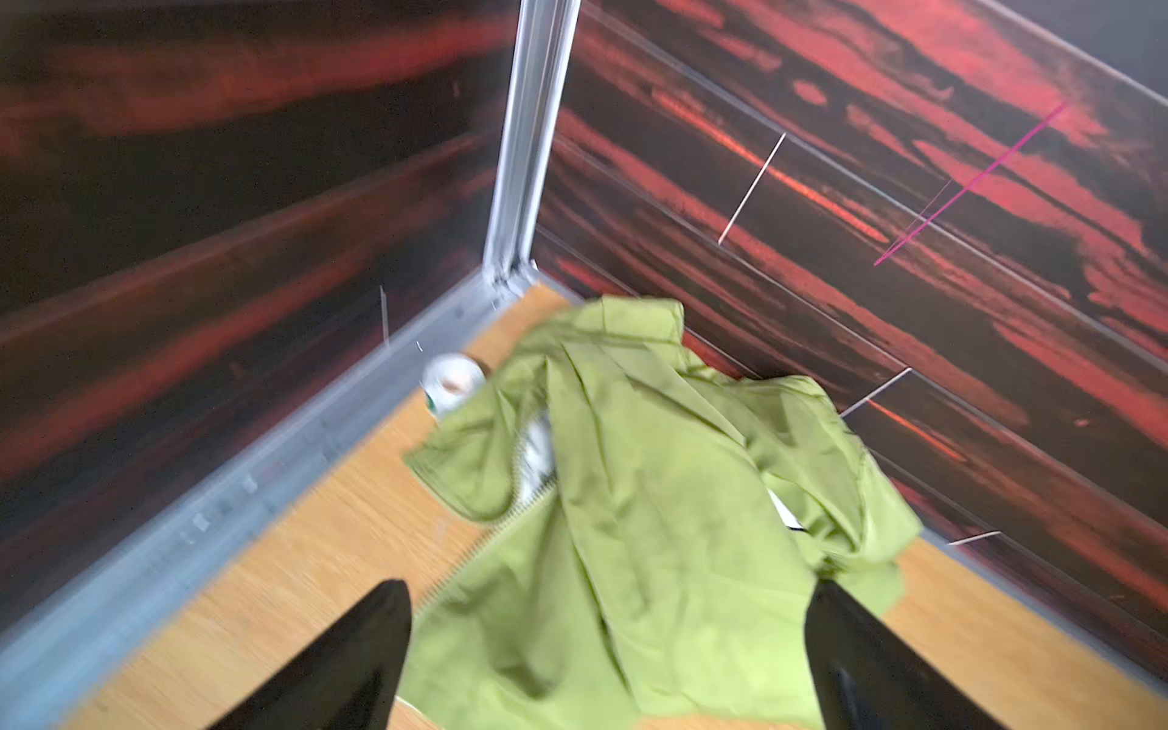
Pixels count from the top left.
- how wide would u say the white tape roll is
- 5.4 centimeters
